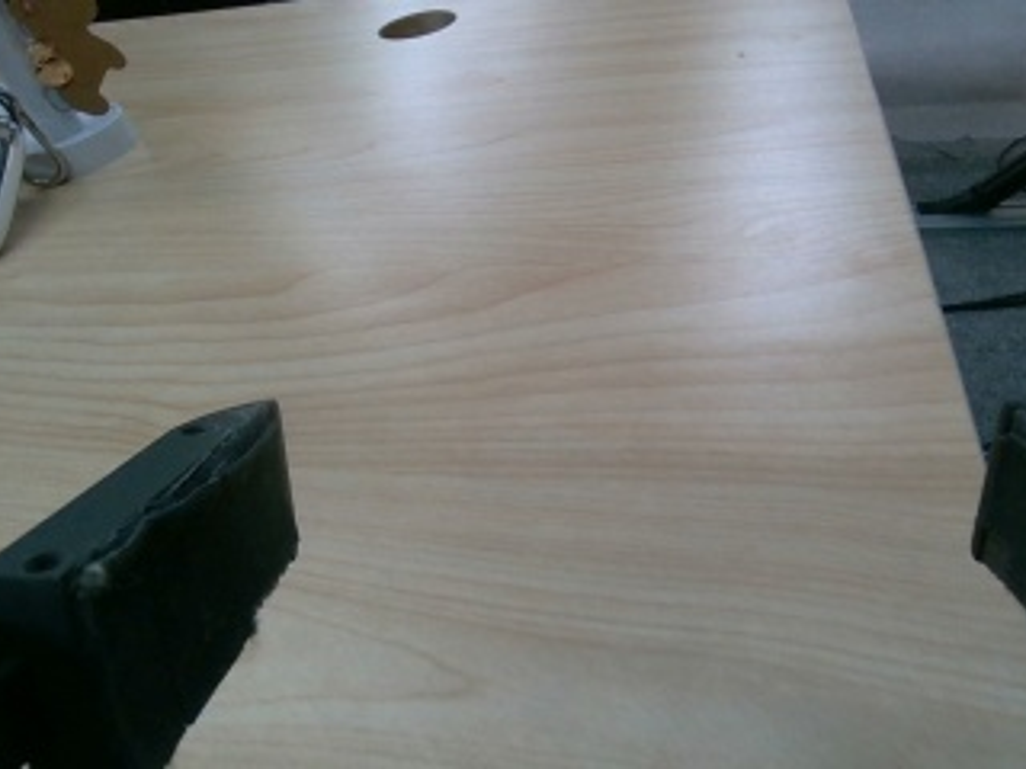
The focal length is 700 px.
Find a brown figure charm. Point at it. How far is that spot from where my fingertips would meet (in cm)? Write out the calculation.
Where the fingertips would meet: pixel (631, 424), depth ≈ 11.2 cm
Brown figure charm: pixel (75, 56), depth ≈ 32.6 cm
Ahead = object depth − fingertip depth = 32.6 − 11.2 = 21.4 cm
Right of the fingertips ≈ -24.5 cm
Down from the fingertips ≈ -16.1 cm
Straight-line distance = √(ahead² + right² + down²) = √(21.4² + (-24.5)² + (-16.1)²) = 36.3 cm
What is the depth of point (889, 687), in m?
0.12
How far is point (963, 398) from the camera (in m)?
0.16
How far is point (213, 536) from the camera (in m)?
0.07
